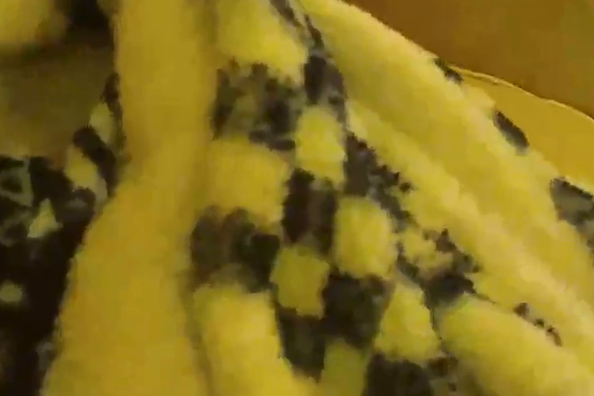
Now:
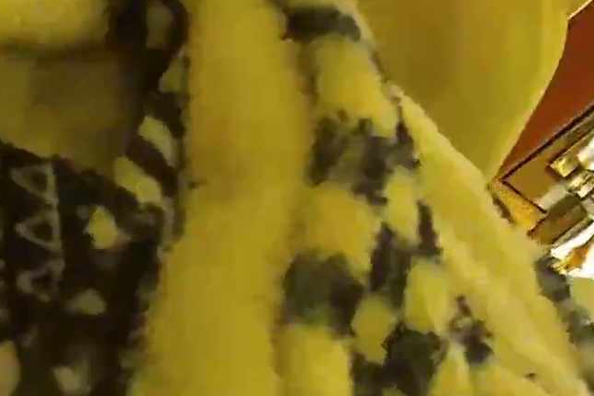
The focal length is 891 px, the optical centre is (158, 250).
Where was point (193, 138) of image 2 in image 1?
[126, 116]
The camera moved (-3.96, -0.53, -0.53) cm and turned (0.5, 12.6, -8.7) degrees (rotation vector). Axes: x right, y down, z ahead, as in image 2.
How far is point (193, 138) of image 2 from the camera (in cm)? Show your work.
Match in image 1: (126, 116)
Lens distortion: small
With the camera's turn undone = (126, 116) rotated by (-0.5, -12.6, 8.7) degrees = (-53, 101)
Shift in x = -53 - 193 = -246 px
Pixels from centre = -53 - 158 = -211 px
Depth = (focal length * move right - pixels from centre * move ahead) / shift = (891 * (-3.96) - (-211) * (-0.53)) / (-246) = (-3528.36 - 111.83) / (-246) = -3640.19 / (-246) = 14.8 cm
